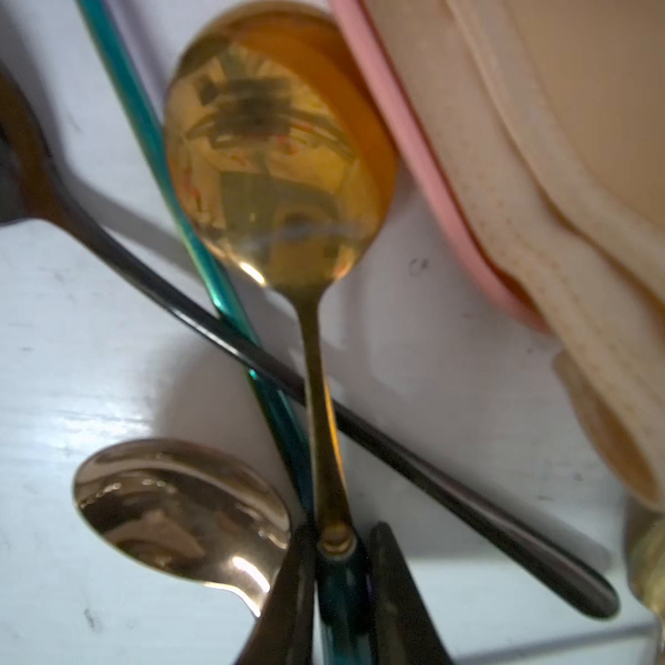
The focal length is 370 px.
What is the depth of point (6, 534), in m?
0.09
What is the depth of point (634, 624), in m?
0.10
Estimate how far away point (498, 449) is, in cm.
8.8
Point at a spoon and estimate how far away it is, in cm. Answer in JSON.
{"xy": [168, 497], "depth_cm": 8.4}
